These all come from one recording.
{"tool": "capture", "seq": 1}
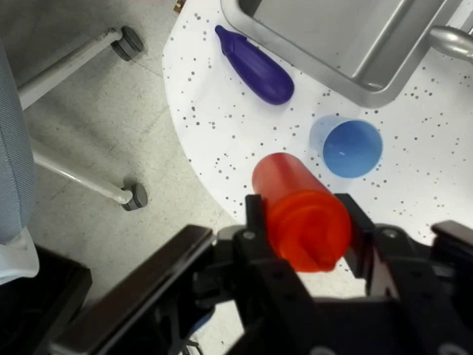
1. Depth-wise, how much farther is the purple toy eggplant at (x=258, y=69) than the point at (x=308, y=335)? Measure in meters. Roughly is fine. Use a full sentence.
Along the optical axis, the purple toy eggplant at (x=258, y=69) is offset behind the point at (x=308, y=335) by 0.23 meters.
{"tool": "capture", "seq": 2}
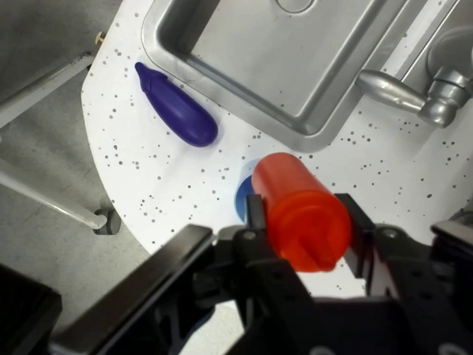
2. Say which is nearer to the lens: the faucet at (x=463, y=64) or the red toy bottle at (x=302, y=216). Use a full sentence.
Of the faucet at (x=463, y=64) and the red toy bottle at (x=302, y=216), the camera is closer to the red toy bottle.
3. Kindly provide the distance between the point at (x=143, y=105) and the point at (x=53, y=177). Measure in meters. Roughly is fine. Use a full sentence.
distance from the point at (x=143, y=105) to the point at (x=53, y=177) is roughly 0.69 meters
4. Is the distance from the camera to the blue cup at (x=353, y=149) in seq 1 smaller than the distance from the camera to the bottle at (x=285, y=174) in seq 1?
No.
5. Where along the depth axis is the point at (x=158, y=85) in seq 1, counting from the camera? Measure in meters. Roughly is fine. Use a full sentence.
Measured from the camera, the point at (x=158, y=85) in seq 1 is 0.85 meters away.
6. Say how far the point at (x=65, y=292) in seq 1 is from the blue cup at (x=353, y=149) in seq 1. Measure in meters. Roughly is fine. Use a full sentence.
The blue cup at (x=353, y=149) in seq 1 lies at a distance from the point at (x=65, y=292) in seq 1 of about 0.82 meters.
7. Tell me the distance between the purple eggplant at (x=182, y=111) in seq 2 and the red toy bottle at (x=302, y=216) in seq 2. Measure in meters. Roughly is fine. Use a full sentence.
The direct distance between the purple eggplant at (x=182, y=111) in seq 2 and the red toy bottle at (x=302, y=216) in seq 2 works out to 0.18 meters.
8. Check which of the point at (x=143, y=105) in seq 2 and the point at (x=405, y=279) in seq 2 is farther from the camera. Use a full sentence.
Looking at the point at (x=143, y=105) in seq 2 and the point at (x=405, y=279) in seq 2, the one further back is the point at (x=143, y=105) in seq 2.
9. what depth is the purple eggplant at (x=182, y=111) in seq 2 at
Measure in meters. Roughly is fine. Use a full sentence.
The purple eggplant at (x=182, y=111) in seq 2 sits 0.29 meters from the camera.
